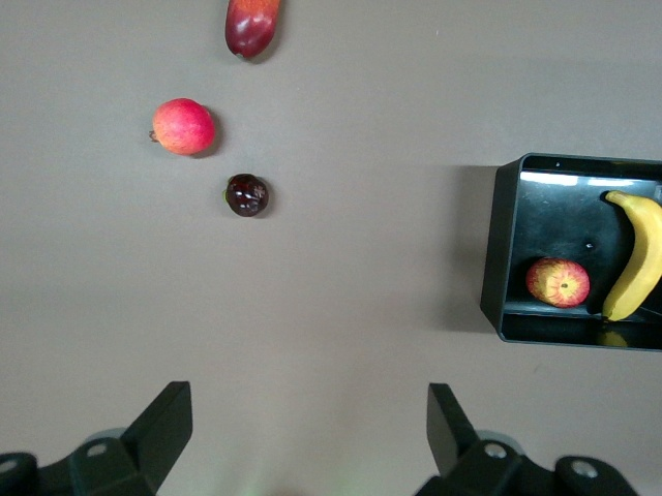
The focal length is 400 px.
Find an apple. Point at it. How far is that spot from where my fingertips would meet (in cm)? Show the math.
Where the fingertips would meet: pixel (309, 403), depth: about 16.4 cm
Apple: pixel (559, 282), depth: about 54.4 cm
Ahead = object depth - fingertip depth = 54.4 - 16.4 = 38.0 cm
Right of the fingertips: about 31.7 cm
Down from the fingertips: about -2.1 cm
Distance = sqrt(ahead^2 + right^2 + down^2) = sqrt(38.0^2 + 31.7^2 + (-2.1)^2) = 49.5 cm
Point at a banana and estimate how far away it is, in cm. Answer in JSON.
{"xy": [637, 258], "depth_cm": 57.3}
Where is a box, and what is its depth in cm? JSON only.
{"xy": [497, 248], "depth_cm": 55.5}
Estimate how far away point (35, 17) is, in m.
0.572
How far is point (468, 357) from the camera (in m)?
0.631
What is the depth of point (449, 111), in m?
0.575
